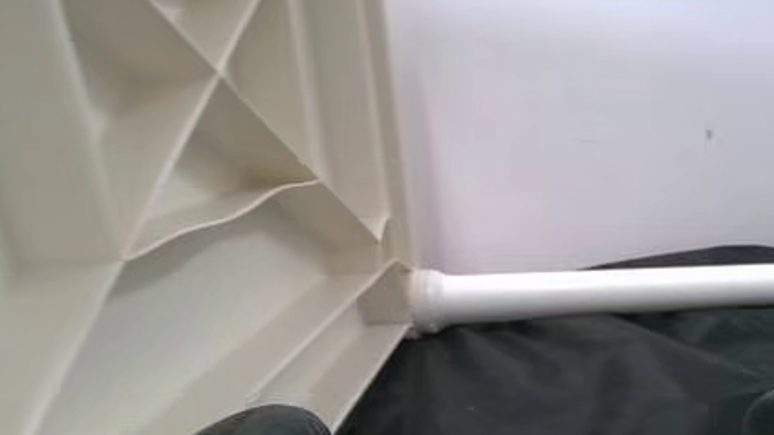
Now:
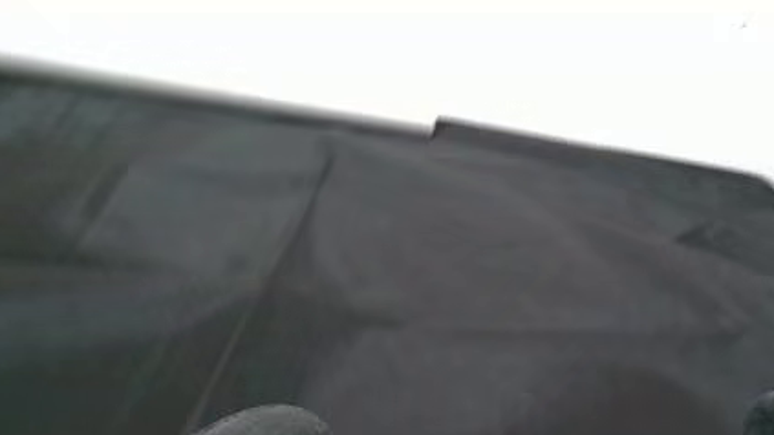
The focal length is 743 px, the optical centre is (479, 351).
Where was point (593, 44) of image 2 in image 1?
[590, 198]
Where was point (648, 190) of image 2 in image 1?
hidden
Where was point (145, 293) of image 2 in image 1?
out of view
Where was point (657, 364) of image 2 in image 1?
out of view
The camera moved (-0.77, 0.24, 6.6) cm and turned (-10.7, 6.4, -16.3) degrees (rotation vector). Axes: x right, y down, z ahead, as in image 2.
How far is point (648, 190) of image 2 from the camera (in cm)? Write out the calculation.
In image 1: hidden, so can't triangulate
Depth by eye ≈ 50.5 cm
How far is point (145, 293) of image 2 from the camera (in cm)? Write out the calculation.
In image 1: out of view, so can't triangulate
Depth by eye ≈ 26.9 cm
